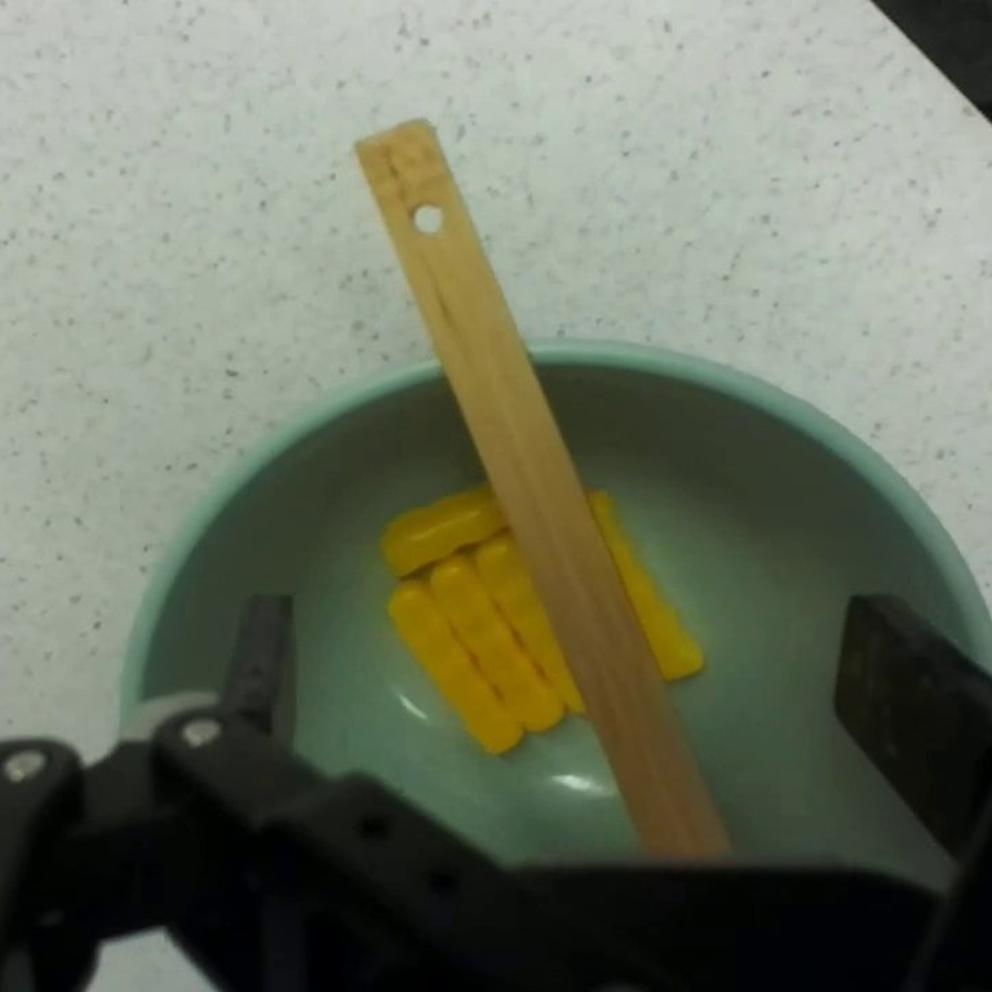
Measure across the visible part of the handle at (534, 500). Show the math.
Physical size ≈ 1.2 cm
Endpoints: (505, 512), (579, 482)
Size in pixels = sqrt((579 - 505)^2 + (512 - 482)^2) = 80 px
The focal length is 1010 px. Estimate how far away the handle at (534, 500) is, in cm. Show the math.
Depth = focal length * physical size / size in pixels = 1010 * 1.2 / 80 = 15.2 cm
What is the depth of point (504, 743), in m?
0.25
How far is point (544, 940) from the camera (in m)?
0.08
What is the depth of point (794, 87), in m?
0.23
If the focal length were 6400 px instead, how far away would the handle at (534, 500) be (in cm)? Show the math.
Depth = focal length * physical size / size in pixels = 6400 * 1.2 / 80 = 96.0 cm
